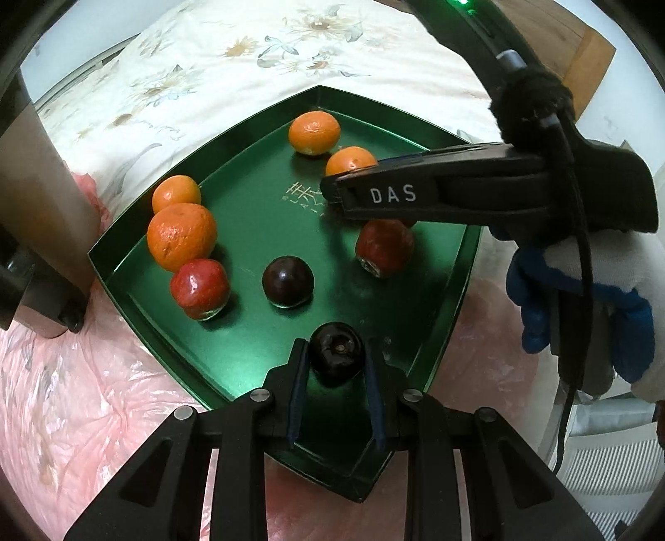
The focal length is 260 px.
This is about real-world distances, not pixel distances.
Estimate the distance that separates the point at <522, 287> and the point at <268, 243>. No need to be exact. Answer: 0.15 m
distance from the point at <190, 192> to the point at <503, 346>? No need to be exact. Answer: 0.24 m
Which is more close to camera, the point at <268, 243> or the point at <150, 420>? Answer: the point at <150, 420>
